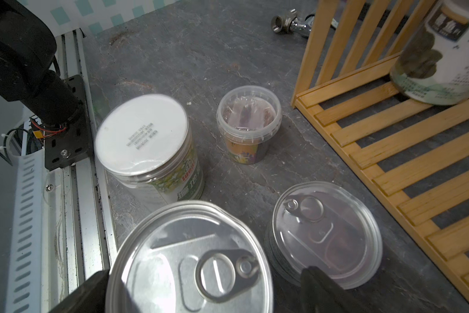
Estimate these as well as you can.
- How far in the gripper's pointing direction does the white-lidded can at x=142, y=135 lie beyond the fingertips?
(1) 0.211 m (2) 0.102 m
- (2)
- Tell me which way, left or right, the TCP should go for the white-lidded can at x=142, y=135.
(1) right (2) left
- (2)
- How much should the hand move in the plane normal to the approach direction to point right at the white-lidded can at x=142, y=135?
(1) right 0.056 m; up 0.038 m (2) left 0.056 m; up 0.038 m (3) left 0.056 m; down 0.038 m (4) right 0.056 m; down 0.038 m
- (2)
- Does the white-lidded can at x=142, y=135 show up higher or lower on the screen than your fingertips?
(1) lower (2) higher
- (2)
